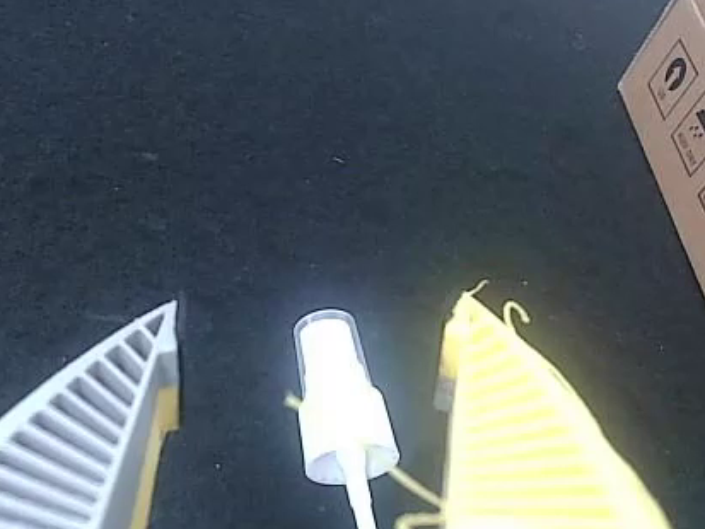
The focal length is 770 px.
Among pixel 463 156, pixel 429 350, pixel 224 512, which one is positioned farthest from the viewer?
pixel 463 156

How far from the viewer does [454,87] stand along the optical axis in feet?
1.084

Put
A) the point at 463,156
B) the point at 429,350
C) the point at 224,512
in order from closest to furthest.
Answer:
the point at 224,512 → the point at 429,350 → the point at 463,156

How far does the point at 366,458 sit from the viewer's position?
18.9 centimetres

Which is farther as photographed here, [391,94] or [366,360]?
[391,94]

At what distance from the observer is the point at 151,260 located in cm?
23.4

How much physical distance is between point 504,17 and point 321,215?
17.4 cm

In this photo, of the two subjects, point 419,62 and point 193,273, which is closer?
point 193,273

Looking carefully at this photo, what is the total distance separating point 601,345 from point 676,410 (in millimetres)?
28

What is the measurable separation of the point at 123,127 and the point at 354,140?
0.086 meters

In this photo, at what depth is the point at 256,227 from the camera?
25.3 centimetres

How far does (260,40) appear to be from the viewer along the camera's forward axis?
0.317m

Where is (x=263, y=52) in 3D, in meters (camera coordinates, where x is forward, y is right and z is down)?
(0.312, -0.036, -0.087)

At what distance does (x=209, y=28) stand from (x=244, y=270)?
126mm

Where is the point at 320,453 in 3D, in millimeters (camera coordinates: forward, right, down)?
(191, -8, 45)

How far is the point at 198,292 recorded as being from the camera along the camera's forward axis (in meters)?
0.231

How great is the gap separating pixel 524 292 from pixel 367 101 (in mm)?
100

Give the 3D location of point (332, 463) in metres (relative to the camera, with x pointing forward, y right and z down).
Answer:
(0.192, -0.005, 0.048)

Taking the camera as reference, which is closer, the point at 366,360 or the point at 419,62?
the point at 366,360

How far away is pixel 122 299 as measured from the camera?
22.3 centimetres

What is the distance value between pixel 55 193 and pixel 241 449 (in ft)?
0.336

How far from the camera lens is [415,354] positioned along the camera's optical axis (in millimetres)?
239

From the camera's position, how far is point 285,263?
0.247 meters
